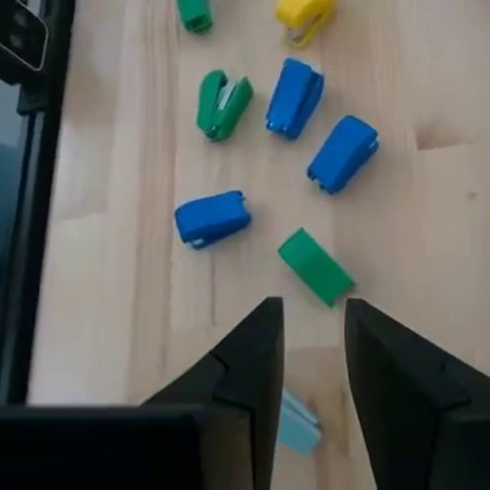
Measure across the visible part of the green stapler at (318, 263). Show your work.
Actual size ~ 1.7 cm
Edges: (302, 280), (328, 254)
Apparent size = sqrt((328 - 302)**2 + (280 - 254)**2) = 37 px
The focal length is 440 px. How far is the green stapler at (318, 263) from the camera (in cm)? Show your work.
Depth = focal length * actual size / apparent size = 440 * 1.7 / 37 = 20.2 cm
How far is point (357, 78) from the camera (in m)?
0.25
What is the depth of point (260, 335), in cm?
8.2
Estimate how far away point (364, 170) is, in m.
0.23
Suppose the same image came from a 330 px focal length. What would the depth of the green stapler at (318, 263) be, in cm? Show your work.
Depth = focal length * actual size / apparent size = 330 * 1.7 / 37 = 15.2 cm
